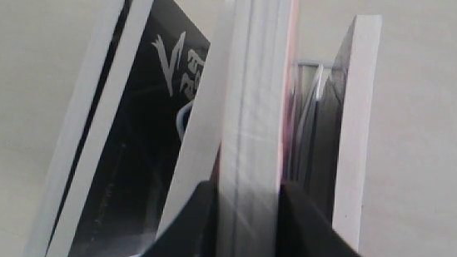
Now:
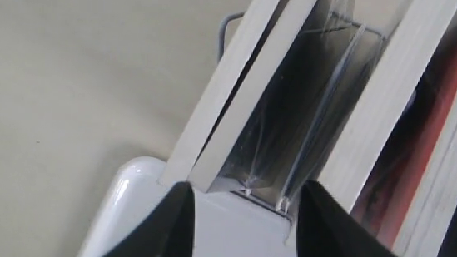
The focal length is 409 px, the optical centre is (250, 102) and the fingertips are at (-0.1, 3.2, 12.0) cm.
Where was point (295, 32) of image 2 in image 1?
[113, 115]
